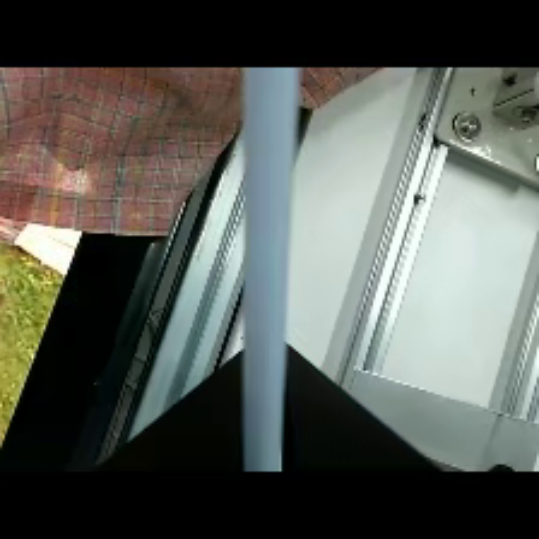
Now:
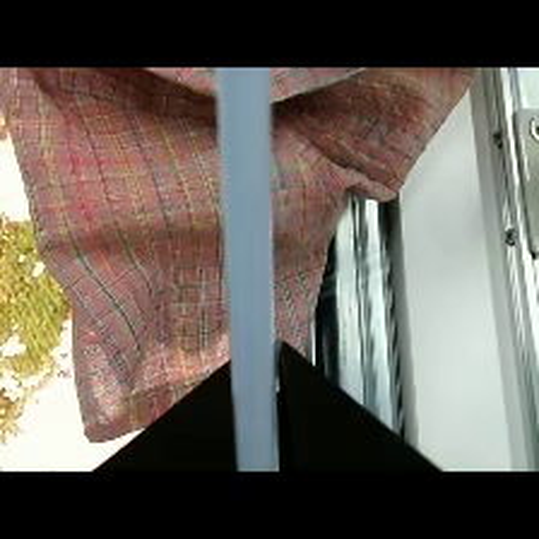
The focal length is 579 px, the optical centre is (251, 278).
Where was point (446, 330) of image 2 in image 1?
[328, 174]
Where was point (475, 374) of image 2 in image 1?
[339, 222]
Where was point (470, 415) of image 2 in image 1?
[319, 254]
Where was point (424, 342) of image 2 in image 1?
[303, 177]
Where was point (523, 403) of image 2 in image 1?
[372, 263]
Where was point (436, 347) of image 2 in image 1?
[313, 185]
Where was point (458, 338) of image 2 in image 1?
[336, 185]
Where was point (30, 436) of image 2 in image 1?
out of view
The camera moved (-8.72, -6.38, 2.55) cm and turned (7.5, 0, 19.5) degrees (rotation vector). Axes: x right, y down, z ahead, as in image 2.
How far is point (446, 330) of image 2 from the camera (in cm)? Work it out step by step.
Match in image 1: (328, 174)
Lens distortion: small
Without the rotation = (328, 174) rotated by (-7.5, 0, -19.5) degrees = (301, 230)
Shift in x = 301 - 446 = -145 px
Pixels from centre = 301 - 251 = 50 px
Depth = (focal length * move right - pixels from centre * move ahead) / shift = (579 * (-8.72) - 50 * 2.55) / (-145) = (-5048.88 - 127.5) / (-145) = -5176.38 / (-145) = 35.7 cm
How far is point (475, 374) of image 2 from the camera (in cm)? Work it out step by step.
Match in image 1: (339, 222)
Lens distortion: small
Without the rotation = (339, 222) rotated by (-7.5, 0, -19.5) degrees = (328, 271)
Shift in x = 328 - 475 = -147 px
Pixels from centre = 328 - 251 = 77 px
Depth = (focal length * move right - pixels from centre * move ahead) / shift = (579 * (-8.72) - 77 * 2.55) / (-147) = (-5048.88 - 196.35) / (-147) = -5245.23 / (-147) = 35.7 cm
